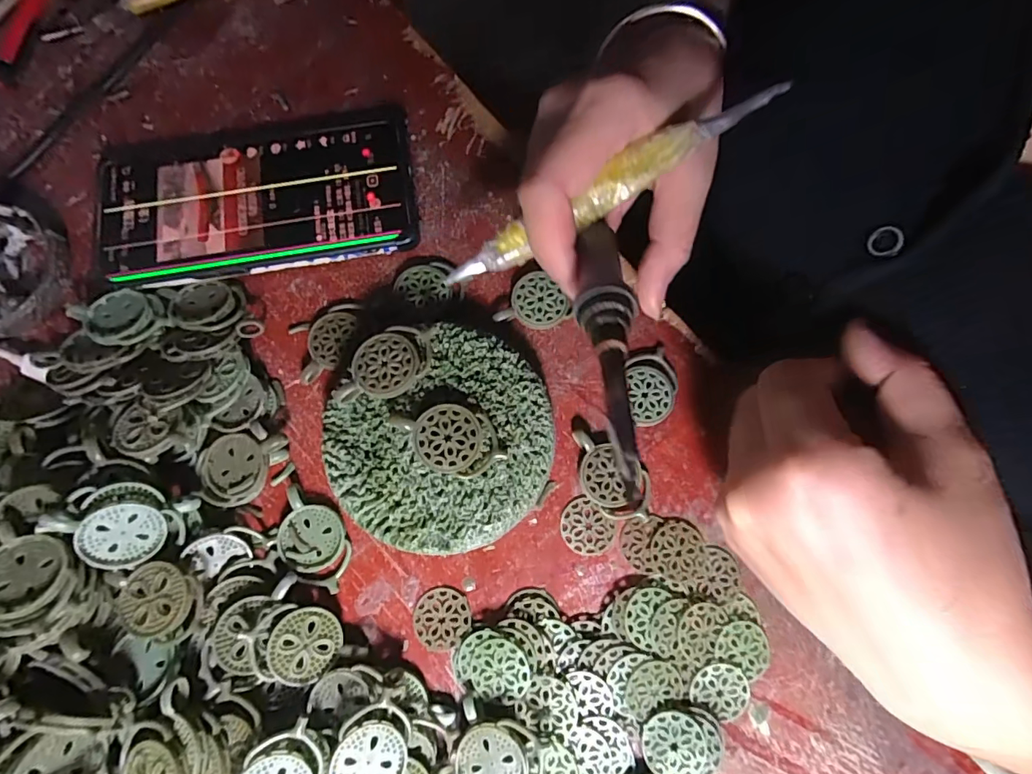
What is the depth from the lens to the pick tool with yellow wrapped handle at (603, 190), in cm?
19.8
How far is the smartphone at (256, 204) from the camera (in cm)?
25.7
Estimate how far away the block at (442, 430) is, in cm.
22.1
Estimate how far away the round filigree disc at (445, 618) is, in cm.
21.9
